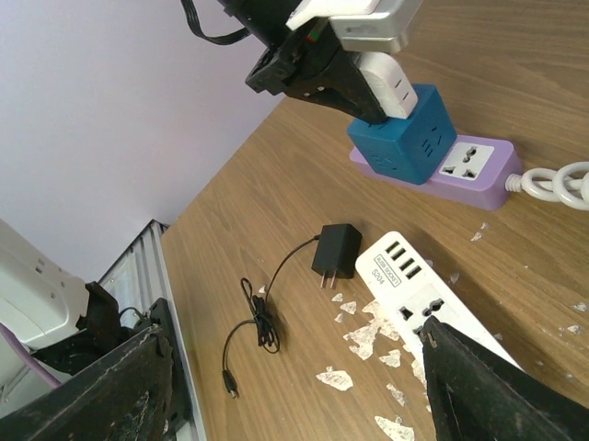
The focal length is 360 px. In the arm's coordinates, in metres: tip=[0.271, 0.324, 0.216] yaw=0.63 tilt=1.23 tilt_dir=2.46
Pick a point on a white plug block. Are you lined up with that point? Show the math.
White plug block: at (385, 77)
Spot straight below the gripper: (490, 440)
Gap right in the picture ~ 0.030 m, ignoring height (the point only appears left of the landing spot because of the viewpoint)
Gap up in the picture ~ 0.191 m
Picture right, in the arm's axes = (cos(yaw), sin(yaw)) = (cos(0.63), sin(0.63)) = (0.808, 0.589)
Picture up, in the arm's axes = (-sin(yaw), cos(yaw)) = (-0.589, 0.808)
Move = gap right * picture right + gap up * picture up = 0.030 * (0.808, 0.589) + 0.191 * (-0.589, 0.808) = (-0.088, 0.172) m
Target = tip + move = (0.271, 0.324) + (-0.088, 0.172) = (0.183, 0.496) m
Length of the move = sqrt((-0.088)**2 + 0.172**2) = 0.193 m
Lined up (within 0.02 m)? 0.193 >= 0.02, so no
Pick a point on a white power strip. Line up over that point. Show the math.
White power strip: at (408, 288)
Spot straight below the gripper: (490, 440)
Gap right in the picture ~ -0.020 m
Gap up in the picture ~ 0.098 m
Picture right, in the arm's axes = (cos(yaw), sin(yaw)) = (cos(0.63), sin(0.63)) = (0.808, 0.589)
Picture up, in the arm's axes = (-sin(yaw), cos(yaw)) = (-0.589, 0.808)
Move = gap right * picture right + gap up * picture up = -0.020 * (0.808, 0.589) + 0.098 * (-0.589, 0.808) = (-0.074, 0.067) m
Target = tip + move = (0.271, 0.324) + (-0.074, 0.067) = (0.197, 0.391) m
Length of the move = sqrt((-0.074)**2 + 0.067**2) = 0.100 m
Lined up before moving (within 0.02 m)? 0.100 >= 0.02, so no
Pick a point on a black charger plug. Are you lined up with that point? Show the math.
Black charger plug: at (338, 247)
Spot straight below the gripper: (490, 440)
Gap right in the picture ~ -0.078 m
Gap up in the picture ~ 0.162 m
Picture right, in the arm's axes = (cos(yaw), sin(yaw)) = (cos(0.63), sin(0.63)) = (0.808, 0.589)
Picture up, in the arm's axes = (-sin(yaw), cos(yaw)) = (-0.589, 0.808)
Move = gap right * picture right + gap up * picture up = -0.078 * (0.808, 0.589) + 0.162 * (-0.589, 0.808) = (-0.158, 0.085) m
Target = tip + move = (0.271, 0.324) + (-0.158, 0.085) = (0.113, 0.409) m
Length of the move = sqrt((-0.158)**2 + 0.085**2) = 0.179 m
Lined up (within 0.02 m)? 0.179 >= 0.02, so no
